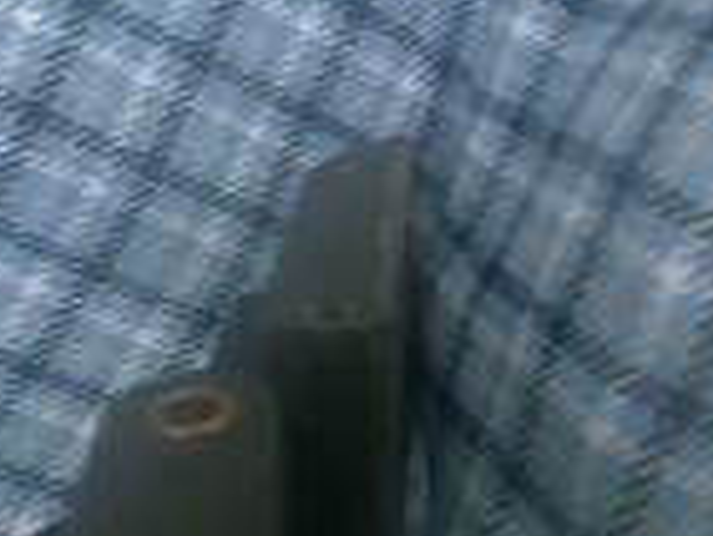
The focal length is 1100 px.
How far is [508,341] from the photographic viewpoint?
8.3 cm

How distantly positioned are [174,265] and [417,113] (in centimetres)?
2.6

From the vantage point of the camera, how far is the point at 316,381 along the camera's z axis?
7.6cm

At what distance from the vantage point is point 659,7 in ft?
0.25

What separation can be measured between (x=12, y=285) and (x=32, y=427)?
12mm

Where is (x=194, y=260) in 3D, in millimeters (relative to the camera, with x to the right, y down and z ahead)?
(-14, -1, 98)

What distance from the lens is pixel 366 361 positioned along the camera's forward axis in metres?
0.07

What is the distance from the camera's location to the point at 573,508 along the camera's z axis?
0.08m

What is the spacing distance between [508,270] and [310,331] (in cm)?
1.7

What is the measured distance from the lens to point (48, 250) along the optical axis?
3.76 inches

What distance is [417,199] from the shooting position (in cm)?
9.5

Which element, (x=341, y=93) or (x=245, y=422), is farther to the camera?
(x=341, y=93)

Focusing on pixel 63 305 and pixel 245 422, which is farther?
pixel 63 305

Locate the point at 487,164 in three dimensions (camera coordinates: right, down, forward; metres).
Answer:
(0.011, -0.008, 0.088)

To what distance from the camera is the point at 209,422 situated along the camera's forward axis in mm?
71

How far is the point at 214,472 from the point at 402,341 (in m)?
0.02

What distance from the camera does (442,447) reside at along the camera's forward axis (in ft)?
0.29

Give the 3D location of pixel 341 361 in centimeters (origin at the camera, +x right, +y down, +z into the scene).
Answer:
(-0.1, 0.6, 7.6)

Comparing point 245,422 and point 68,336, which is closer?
point 245,422

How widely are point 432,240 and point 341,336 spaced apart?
2.1cm
